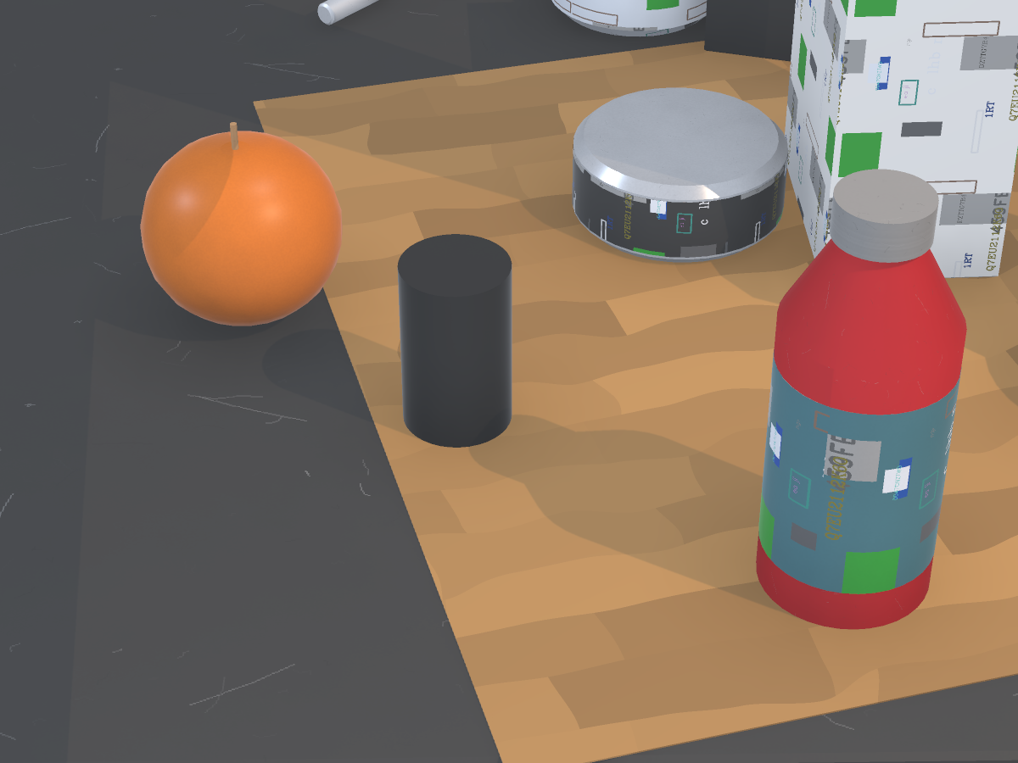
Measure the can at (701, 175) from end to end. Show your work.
Physical size ≈ 8.3 cm
Endpoints: (572, 169), (785, 180)
Apparent size = √((785 − 572)² + (180 − 169)²) = 213 px
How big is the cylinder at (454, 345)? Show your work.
Physical size ≈ 7.4 cm
Endpoints: (454, 234), (454, 447)
Apparent size = 447 − 234 = 213 px
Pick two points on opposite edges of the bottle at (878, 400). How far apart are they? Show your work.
Physical size ≈ 5.5 cm
Endpoints: (770, 386), (954, 411)
Apparent size = √((954 − 770)² + (411 − 386)²) = 186 px
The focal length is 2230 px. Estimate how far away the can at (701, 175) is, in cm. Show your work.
Depth = focal length × physical size / apparent size = 2230 × 8.3 / 213 = 86.9 cm
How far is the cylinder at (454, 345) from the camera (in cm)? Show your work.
Depth = focal length × physical size / apparent size = 2230 × 7.4 / 213 = 77.5 cm
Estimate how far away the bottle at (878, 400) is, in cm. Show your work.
Depth = focal length × physical size / apparent size = 2230 × 5.5 / 186 = 65.9 cm
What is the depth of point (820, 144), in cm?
84.8
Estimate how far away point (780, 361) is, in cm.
66.5
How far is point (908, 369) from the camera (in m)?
0.642
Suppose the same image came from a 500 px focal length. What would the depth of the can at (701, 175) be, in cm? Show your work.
Depth = focal length × physical size / apparent size = 500 × 8.3 / 213 = 19.5 cm
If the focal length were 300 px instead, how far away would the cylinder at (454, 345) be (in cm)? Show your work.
Depth = focal length × physical size / apparent size = 300 × 7.4 / 213 = 10.4 cm
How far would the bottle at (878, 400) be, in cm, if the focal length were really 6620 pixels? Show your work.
Depth = focal length × physical size / apparent size = 6620 × 5.5 / 186 = 195.8 cm
